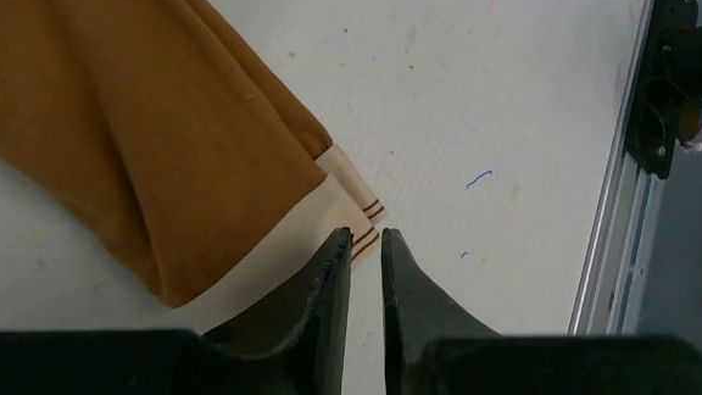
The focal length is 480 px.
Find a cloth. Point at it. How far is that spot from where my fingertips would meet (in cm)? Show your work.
Where the fingertips would meet: at (367, 233), depth ≈ 14.8 cm
Cloth: at (140, 111), depth ≈ 14.6 cm
Ahead = object depth − fingertip depth = 14.6 − 14.8 = -0.2 cm
Right of the fingertips ≈ -7.0 cm
Down from the fingertips ≈ -3.8 cm
Straight-line distance = √(ahead² + right² + down²) = √((-0.2)² + (-7.0)² + (-3.8)²) = 8.0 cm
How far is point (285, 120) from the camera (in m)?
0.172
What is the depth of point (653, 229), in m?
0.417
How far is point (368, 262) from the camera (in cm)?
22.5
